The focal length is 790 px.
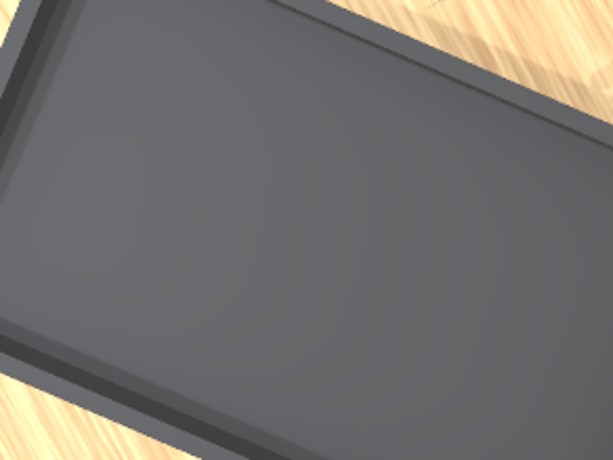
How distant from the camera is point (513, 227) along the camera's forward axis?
0.25 meters

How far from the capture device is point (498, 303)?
0.835 ft

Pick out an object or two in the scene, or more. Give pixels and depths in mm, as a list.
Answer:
- tray [324, 253]: 255 mm

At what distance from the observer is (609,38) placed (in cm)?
24.4

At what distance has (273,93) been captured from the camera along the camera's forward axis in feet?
0.82

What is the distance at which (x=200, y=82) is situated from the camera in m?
0.25
